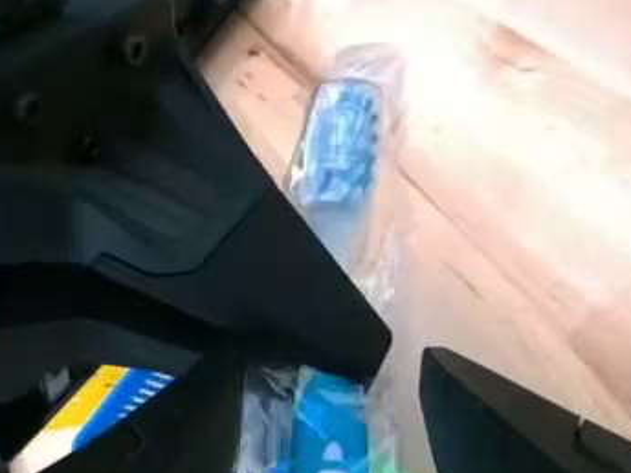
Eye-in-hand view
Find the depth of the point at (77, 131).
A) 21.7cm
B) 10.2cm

B)

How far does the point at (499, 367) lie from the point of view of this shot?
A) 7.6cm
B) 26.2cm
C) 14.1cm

B)

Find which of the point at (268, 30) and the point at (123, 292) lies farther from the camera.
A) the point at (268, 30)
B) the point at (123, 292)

A)

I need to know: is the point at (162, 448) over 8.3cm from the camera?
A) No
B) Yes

A)

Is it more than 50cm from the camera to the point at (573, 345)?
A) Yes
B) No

B)

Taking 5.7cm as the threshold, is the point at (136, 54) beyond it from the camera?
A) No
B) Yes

B)

